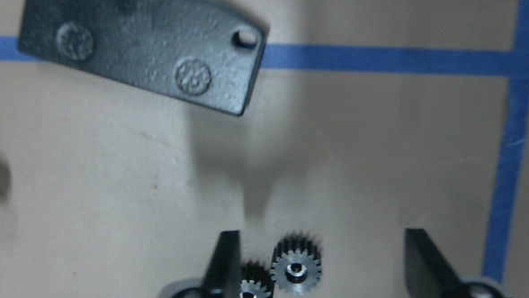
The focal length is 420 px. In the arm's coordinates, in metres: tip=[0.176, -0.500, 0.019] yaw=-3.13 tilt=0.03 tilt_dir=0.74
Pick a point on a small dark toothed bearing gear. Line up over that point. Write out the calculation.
Small dark toothed bearing gear: at (296, 265)
Where the gripper would land: (319, 227)
Offset right in the picture ≈ -0.010 m
Offset up in the picture ≈ -0.015 m
Picture right, in the arm's axes = (cos(yaw), sin(yaw)) = (cos(-3.13), sin(-3.13)) = (-1.000, -0.012)
Picture up, in the arm's axes = (-sin(yaw), cos(yaw)) = (0.012, -1.000)
Move = offset right × picture right + offset up × picture up = -0.010 × (-1.000, -0.012) + (-0.015) × (0.012, -1.000) = (0.010, 0.015) m
New position = tip + move = (0.176, -0.500) + (0.010, 0.015) = (0.186, -0.485) m
Length of the move = √(0.010² + 0.015²) = 0.018 m
Already lined up (within 0.02 m)? 0.018 < 0.02, so yes
